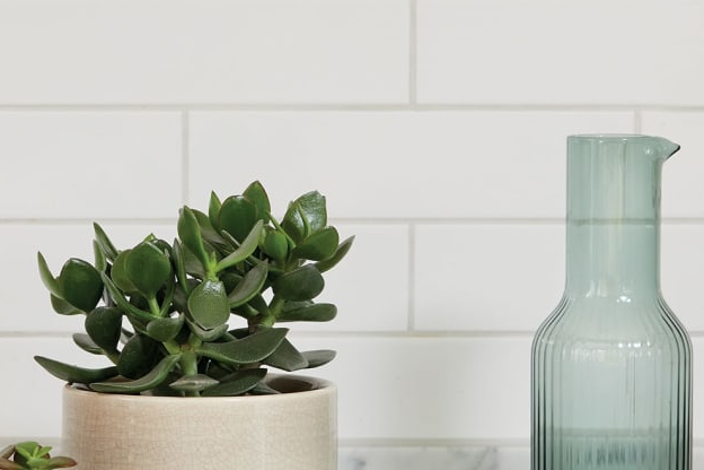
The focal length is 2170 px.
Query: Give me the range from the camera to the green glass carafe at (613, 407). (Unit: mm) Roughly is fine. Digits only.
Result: 1188
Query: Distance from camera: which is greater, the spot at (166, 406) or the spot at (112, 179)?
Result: spot at (112, 179)
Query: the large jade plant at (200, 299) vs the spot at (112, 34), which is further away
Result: spot at (112, 34)
